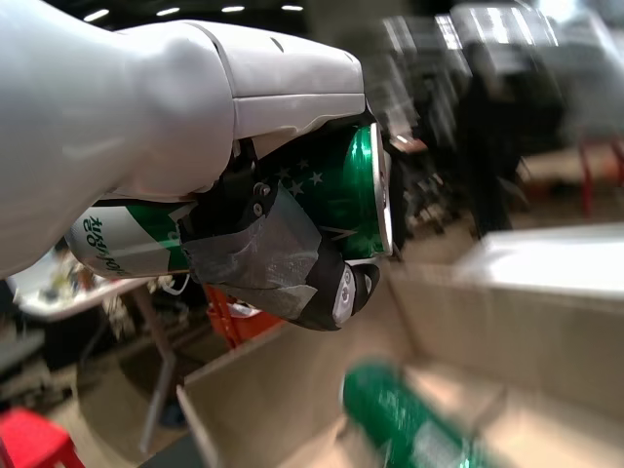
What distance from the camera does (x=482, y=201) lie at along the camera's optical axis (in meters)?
0.589

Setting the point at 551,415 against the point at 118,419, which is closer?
the point at 551,415

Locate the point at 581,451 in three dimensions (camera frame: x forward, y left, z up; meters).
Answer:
(0.221, -0.151, -0.125)

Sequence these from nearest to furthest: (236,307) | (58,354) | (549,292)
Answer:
(549,292) < (236,307) < (58,354)

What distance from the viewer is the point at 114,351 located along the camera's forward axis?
2.741 metres

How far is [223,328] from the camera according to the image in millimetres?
1318

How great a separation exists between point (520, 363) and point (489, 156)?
0.375 m

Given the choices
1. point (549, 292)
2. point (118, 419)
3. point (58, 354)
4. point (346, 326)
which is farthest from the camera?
point (58, 354)

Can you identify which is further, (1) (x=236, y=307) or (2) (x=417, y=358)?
(1) (x=236, y=307)

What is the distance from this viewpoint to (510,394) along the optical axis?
0.279 meters

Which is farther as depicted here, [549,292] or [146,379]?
[146,379]

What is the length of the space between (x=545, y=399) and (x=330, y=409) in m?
0.157

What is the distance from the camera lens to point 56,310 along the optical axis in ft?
4.124

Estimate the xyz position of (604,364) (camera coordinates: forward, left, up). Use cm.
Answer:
(21.7, -16.2, -7.4)

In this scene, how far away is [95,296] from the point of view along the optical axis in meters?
1.277

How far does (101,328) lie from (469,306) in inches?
114.98

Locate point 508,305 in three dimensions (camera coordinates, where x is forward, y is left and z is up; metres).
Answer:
(0.251, -0.123, -0.046)

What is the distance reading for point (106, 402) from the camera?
206.6 centimetres

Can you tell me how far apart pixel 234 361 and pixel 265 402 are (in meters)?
0.041

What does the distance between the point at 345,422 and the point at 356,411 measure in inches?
2.75

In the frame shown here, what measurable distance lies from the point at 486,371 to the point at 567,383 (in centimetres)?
6.2

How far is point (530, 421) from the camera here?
255 mm

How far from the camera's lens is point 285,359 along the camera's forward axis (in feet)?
0.959
